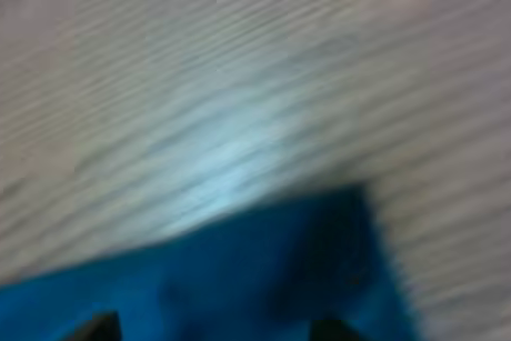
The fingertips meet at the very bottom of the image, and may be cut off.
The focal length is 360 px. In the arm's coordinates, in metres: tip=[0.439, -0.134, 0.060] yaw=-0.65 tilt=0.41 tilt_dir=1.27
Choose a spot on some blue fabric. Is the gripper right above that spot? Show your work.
Blue fabric: at (228, 288)
Spot straight below the gripper: (235, 271)
Offset right in the image ≈ -0.003 m
Offset up in the image ≈ -0.008 m
Image right, in the arm's axes = (cos(yaw), sin(yaw)) = (cos(-0.65), sin(-0.65)) = (0.796, -0.605)
Image up, in the arm's axes = (-sin(yaw), cos(yaw)) = (0.605, 0.796)
Move = offset right · image right + offset up · image up = -0.003 · (0.796, -0.605) + (-0.008) · (0.605, 0.796) = (-0.007, -0.005) m
New position = tip + move = (0.439, -0.134) + (-0.007, -0.005) = (0.432, -0.139) m
Length of the move = √((-0.007)² + (-0.005)²) = 0.009 m
Lined up (within 0.02 m)? 0.009 < 0.02, so yes
